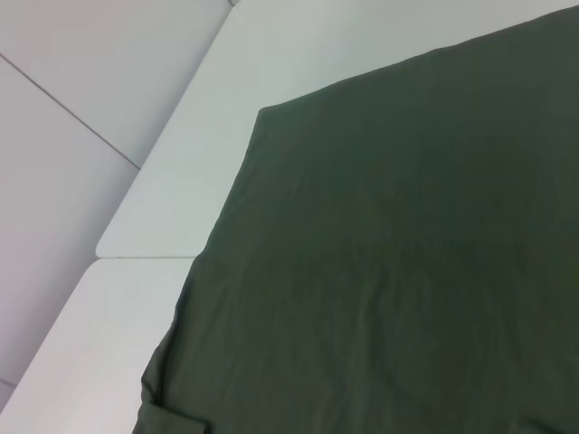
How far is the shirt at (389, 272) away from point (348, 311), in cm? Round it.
5 centimeters.

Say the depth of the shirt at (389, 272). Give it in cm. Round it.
47 centimeters.

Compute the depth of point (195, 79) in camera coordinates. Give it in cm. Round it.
100 centimeters.

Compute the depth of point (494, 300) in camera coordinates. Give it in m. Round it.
0.40 meters.

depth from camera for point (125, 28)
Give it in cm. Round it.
92 centimeters.

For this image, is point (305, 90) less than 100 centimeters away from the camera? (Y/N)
Y.

